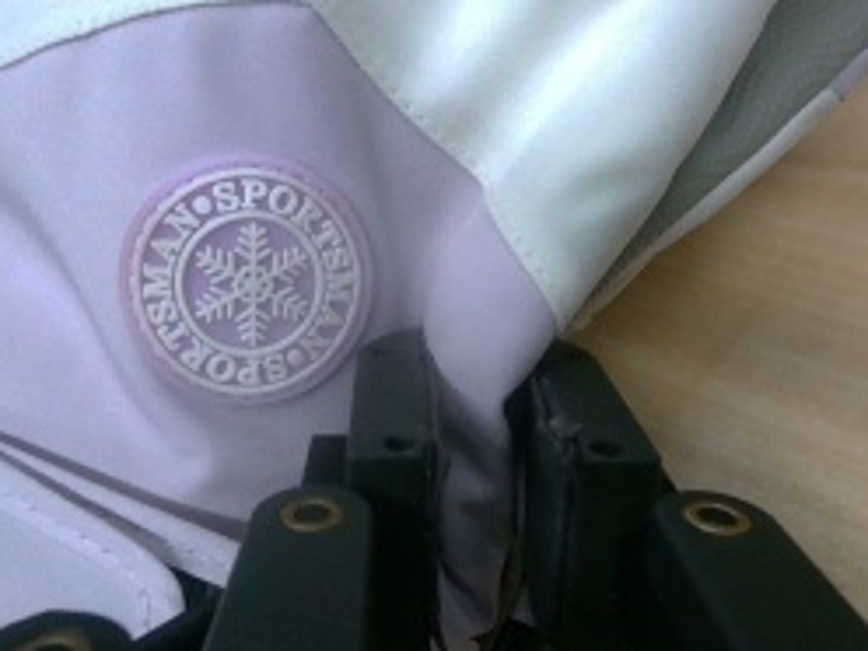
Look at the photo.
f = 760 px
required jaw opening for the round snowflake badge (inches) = 1.1
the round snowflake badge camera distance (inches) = 3.5
